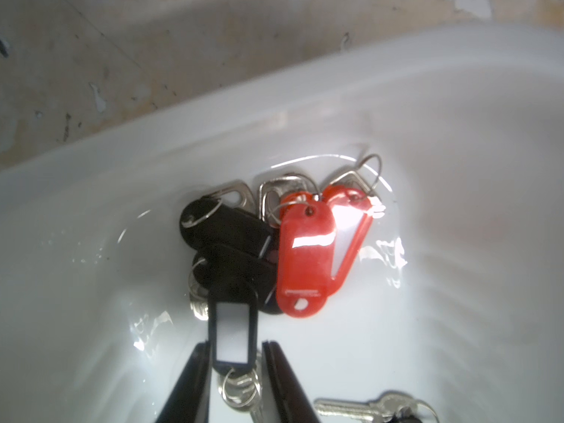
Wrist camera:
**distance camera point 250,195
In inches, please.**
It's 4.0 in away.

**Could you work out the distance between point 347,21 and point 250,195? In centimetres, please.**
7.1 cm or so.

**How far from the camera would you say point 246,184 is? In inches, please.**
It's 4.0 in away.

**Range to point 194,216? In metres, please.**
Maybe 0.097 m.

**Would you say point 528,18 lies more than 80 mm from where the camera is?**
yes

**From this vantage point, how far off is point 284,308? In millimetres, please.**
That's 104 mm.

